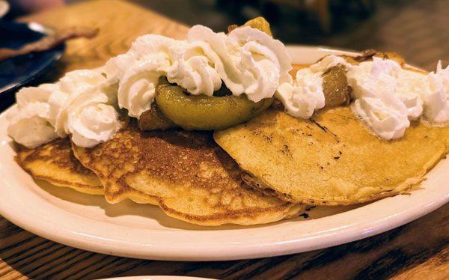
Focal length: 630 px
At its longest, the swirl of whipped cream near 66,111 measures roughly 0.063 m.
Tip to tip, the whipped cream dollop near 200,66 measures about 0.102 m.
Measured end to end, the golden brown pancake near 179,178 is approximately 0.124 m.
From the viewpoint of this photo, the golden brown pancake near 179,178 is 0.334 m away.
